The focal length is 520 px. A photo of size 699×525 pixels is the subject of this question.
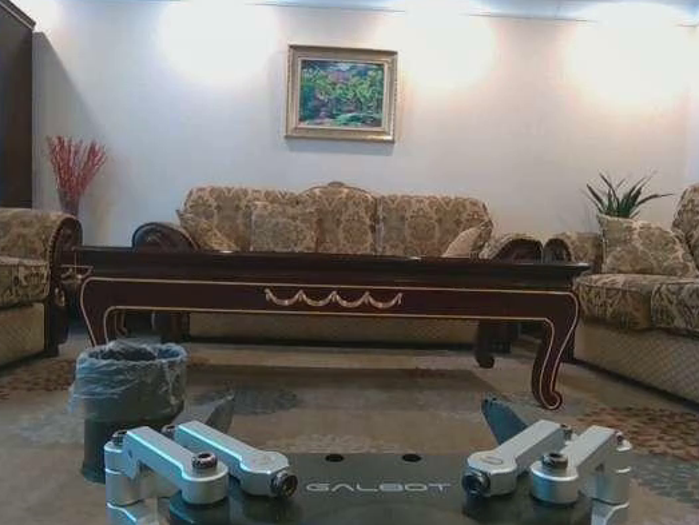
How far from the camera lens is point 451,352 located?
2909mm

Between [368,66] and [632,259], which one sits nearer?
[632,259]

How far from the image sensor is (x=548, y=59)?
3.928 metres

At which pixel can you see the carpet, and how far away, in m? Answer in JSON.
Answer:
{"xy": [662, 500], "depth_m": 1.112}

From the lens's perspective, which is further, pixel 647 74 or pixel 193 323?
pixel 647 74

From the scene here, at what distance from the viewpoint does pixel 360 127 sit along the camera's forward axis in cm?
384.2

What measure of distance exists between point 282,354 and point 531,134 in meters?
2.539

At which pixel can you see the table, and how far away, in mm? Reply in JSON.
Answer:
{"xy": [329, 291], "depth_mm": 1745}

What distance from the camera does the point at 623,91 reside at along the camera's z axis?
396.6cm

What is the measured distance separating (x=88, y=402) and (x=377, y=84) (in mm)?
3271

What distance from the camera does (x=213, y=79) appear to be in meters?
3.770

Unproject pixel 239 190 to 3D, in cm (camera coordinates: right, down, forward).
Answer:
(-73.5, -48.2, 351.4)

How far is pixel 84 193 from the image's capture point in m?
3.703

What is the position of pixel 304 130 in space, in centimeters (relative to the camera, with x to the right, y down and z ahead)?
(-33.0, -95.3, 381.8)

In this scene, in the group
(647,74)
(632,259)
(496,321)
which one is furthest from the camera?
(647,74)

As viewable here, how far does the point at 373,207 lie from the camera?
3.598 meters

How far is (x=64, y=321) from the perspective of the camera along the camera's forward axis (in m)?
2.409

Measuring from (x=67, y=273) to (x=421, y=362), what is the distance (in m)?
1.784

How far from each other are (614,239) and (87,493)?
246.2cm
